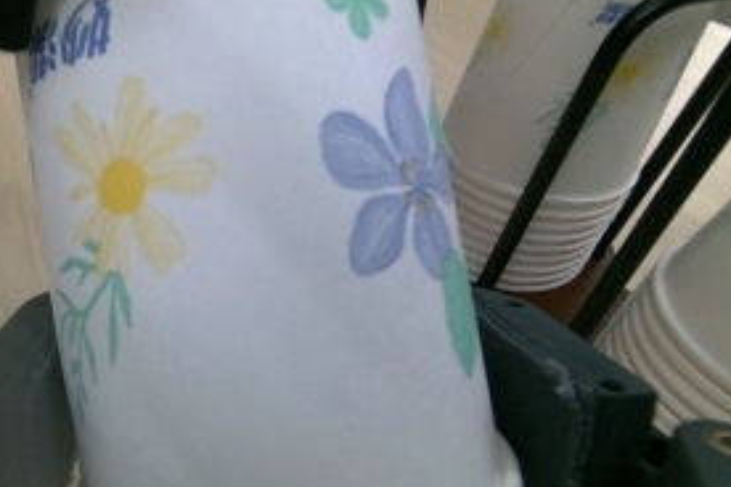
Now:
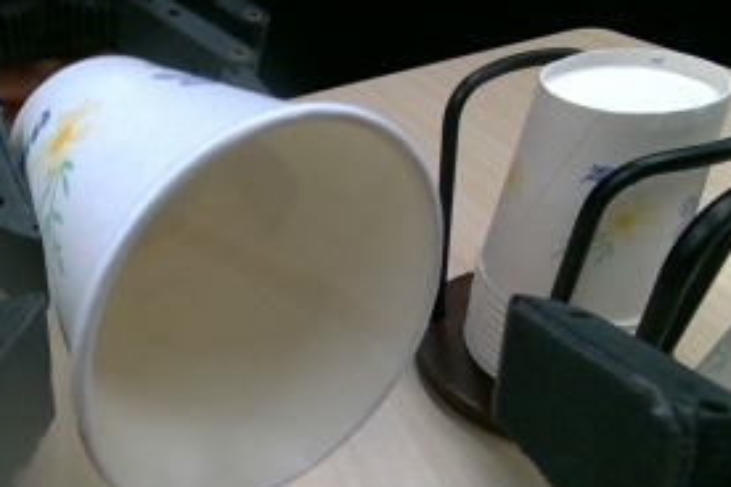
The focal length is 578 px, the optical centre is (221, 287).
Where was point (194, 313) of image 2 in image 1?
hidden
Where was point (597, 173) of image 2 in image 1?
[610, 11]
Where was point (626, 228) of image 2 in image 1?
[627, 83]
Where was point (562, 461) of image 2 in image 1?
on the gripper
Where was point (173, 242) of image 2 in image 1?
hidden
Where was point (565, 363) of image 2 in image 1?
on the gripper
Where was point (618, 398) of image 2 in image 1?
on the gripper
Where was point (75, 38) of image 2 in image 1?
out of view
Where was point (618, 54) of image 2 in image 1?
out of view
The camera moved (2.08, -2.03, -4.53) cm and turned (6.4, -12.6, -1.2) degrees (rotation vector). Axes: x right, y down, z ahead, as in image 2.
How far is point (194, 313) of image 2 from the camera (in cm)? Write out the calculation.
Match in image 1: hidden, so can't triangulate
Estimated depth ~ 12.7 cm
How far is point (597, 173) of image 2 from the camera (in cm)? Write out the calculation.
Match in image 1: (610, 11)
Lens distortion: small
Corrected for the turn = (610, 11) rotated by (-6.4, 12.6, 1.2) degrees = (809, 52)
Shift in x = 809 - 597 = 212 px
Pixels from centre = 809 - 221 = 588 px
Depth = (focal length * move right - pixels from centre * move ahead) / shift = (578 * 2.08 - 588 * (-4.53)) / 212 = (1202.24 - (-2663.64)) / 212 = 3865.88 / 212 = 18.2 cm
